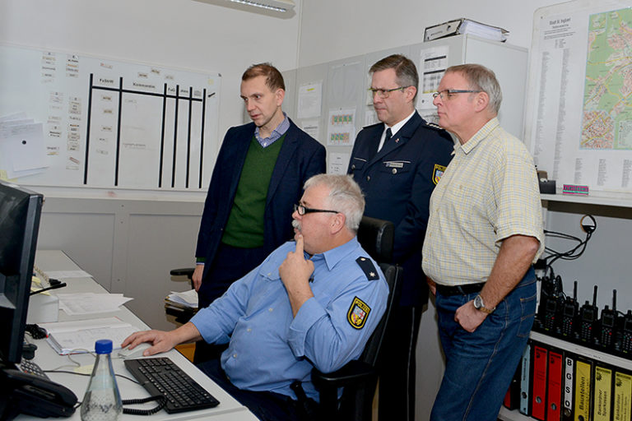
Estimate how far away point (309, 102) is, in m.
3.615
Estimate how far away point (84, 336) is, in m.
1.739
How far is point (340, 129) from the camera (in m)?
3.311
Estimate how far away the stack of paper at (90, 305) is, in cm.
214.3
